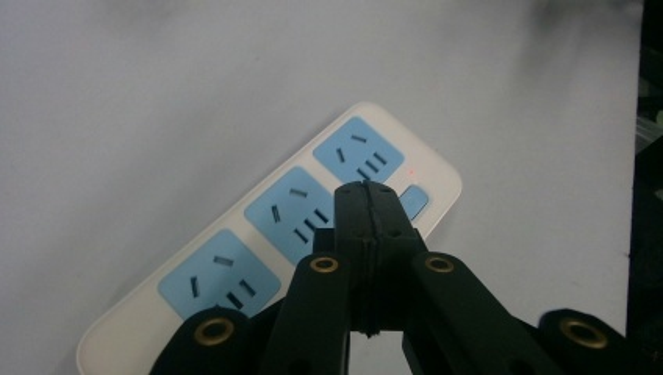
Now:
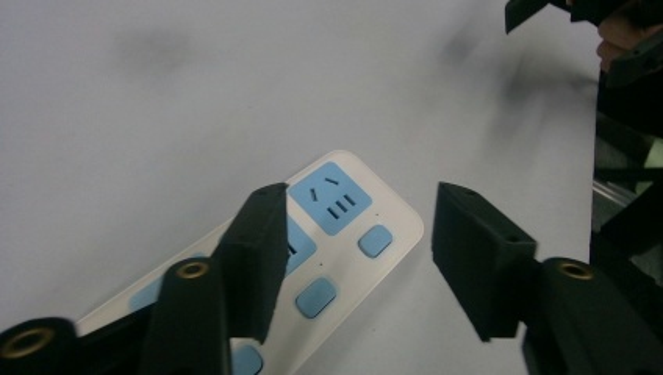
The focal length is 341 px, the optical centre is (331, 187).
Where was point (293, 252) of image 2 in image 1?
[324, 221]
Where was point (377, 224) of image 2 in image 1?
[412, 183]
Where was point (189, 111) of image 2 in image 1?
[191, 69]
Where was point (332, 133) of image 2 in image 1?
[350, 83]
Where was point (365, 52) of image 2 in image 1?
out of view
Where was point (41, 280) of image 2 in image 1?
[63, 266]
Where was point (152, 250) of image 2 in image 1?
[173, 226]
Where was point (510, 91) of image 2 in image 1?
[543, 19]
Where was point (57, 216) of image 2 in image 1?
[67, 197]
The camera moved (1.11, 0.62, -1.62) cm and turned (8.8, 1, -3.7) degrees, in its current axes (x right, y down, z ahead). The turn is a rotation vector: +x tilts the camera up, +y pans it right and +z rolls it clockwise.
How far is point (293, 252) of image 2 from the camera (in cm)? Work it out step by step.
Same point in image 1: (324, 221)
Lens distortion: small
Without the rotation = (324, 221) rotated by (-8.8, -1, 3.7) degrees = (314, 274)
Disparity in y = 274 − 252 = 22 px
Pixels from centre = 274 − 187 = 87 px
Depth = (focal length × move down − pixels from centre × move ahead) / disparity = (341 × 0.62 − 87 × (-1.62)) / 22 = (211.42 − (-140.94)) / 22 = 352.36 / 22 = 16.0 cm
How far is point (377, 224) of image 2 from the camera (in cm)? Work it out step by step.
Same point in image 1: (412, 183)
Lens distortion: small
Without the rotation = (412, 183) rotated by (-8.8, -1, 3.7) degrees = (405, 241)
Disparity in x = 405 − 377 = 28 px
Pixels from centre = 405 − 331 = 74 px
Depth = (focal length × move right − pixels from centre × move ahead) / disparity = (341 × 1.11 − 74 × (-1.62)) / 28 = (378.51 − (-119.88)) / 28 = 498.39 / 28 = 17.8 cm
